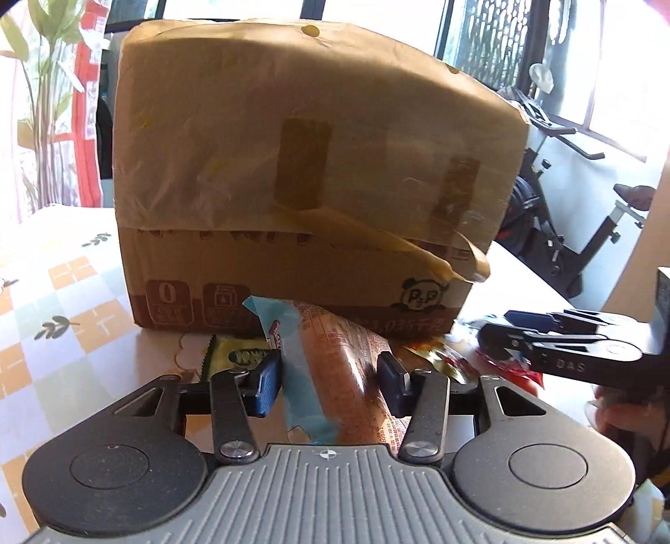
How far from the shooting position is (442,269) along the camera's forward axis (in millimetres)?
175

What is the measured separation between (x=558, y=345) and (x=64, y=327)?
39.0 cm

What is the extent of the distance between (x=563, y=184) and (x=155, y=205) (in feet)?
6.12

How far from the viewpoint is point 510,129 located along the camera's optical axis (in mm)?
180

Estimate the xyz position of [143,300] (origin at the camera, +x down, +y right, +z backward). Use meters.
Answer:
(0.013, -0.139, -0.204)

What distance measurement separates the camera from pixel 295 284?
8.67 inches

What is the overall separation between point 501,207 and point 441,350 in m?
0.13

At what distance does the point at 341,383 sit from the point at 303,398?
0.02 m

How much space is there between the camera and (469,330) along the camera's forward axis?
302 mm

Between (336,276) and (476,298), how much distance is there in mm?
232

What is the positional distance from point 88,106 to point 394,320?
2.567 feet

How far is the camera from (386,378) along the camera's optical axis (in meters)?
0.12

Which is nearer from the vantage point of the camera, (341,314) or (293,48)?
(293,48)

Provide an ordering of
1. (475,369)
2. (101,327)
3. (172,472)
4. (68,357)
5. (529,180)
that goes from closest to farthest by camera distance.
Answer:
1. (172,472)
2. (68,357)
3. (101,327)
4. (475,369)
5. (529,180)

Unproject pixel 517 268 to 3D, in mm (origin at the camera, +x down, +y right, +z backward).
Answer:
(-26, 339, -489)

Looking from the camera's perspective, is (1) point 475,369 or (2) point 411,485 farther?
(1) point 475,369

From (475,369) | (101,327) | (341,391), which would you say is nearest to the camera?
(341,391)

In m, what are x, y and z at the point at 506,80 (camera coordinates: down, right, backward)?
(-1.378, 1.202, -1.531)

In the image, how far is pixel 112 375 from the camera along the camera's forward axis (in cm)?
17.9

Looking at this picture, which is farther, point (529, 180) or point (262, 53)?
point (529, 180)

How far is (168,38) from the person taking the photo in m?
0.12

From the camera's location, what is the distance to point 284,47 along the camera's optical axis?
13.0 cm

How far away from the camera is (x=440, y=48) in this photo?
4.271 ft
